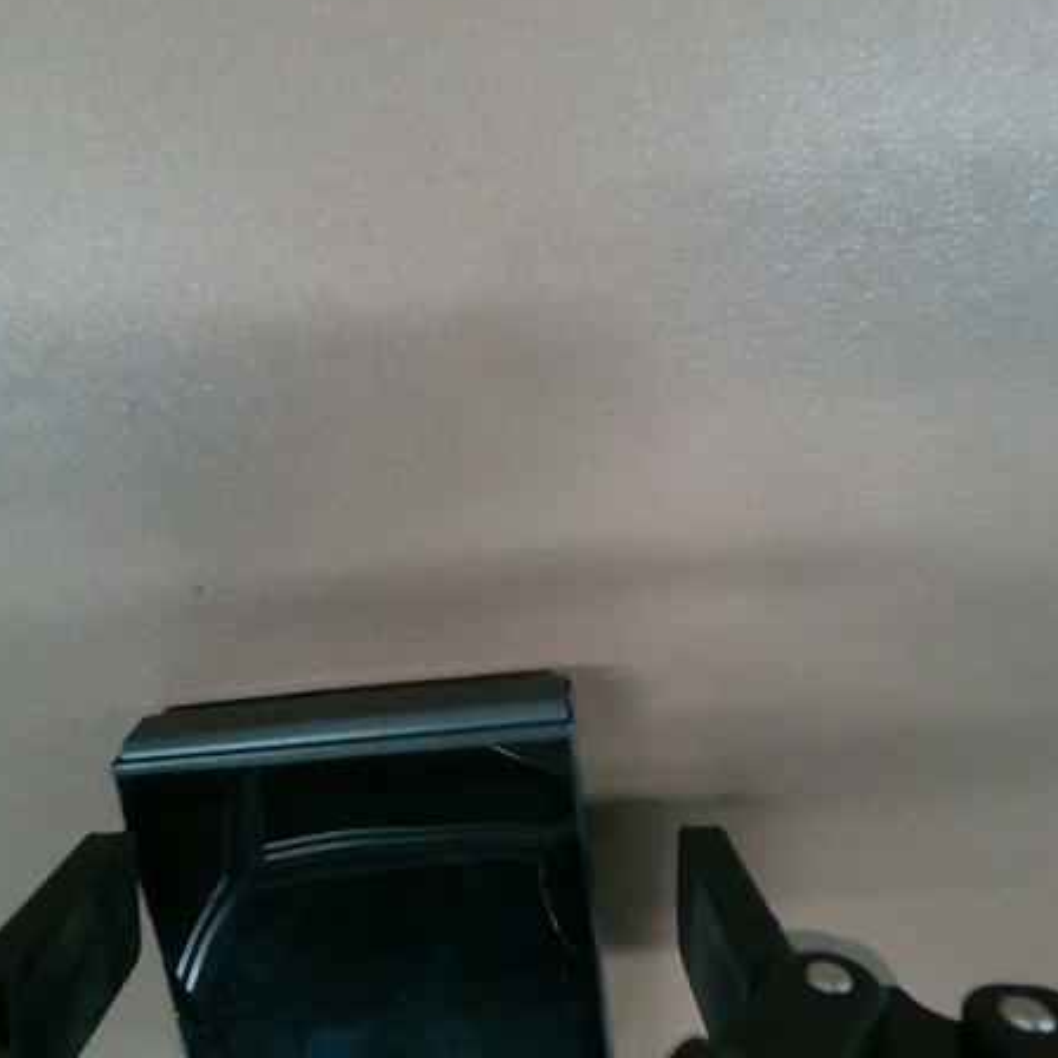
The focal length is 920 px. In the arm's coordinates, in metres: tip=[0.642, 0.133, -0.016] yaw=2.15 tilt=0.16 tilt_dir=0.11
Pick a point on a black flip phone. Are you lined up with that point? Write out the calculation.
Black flip phone: pixel (371, 893)
Spot straight below the gripper: (412, 847)
Error right in the image ≈ -0.002 m
Error up in the image ≈ 0.007 m, after correcting for the viewing angle (in raw pixels, the point is below the landing spot)
Image right, in the arm's axes = (cos(yaw), sin(yaw)) = (cos(2.15), sin(2.15)) = (-0.547, 0.837)
Image up, in the arm's axes = (-sin(yaw), cos(yaw)) = (-0.837, -0.547)
Move = error right × image right + error up × image up = -0.002 × (-0.547, 0.837) + 0.007 × (-0.837, -0.547) = (-0.005, -0.006) m
New position = tip + move = (0.642, 0.133) + (-0.005, -0.006) = (0.637, 0.127) m
Distance to move = √((-0.005)² + (-0.006)²) = 0.008 m
Lined up (within 0.02 m)? 0.008 < 0.02, so yes
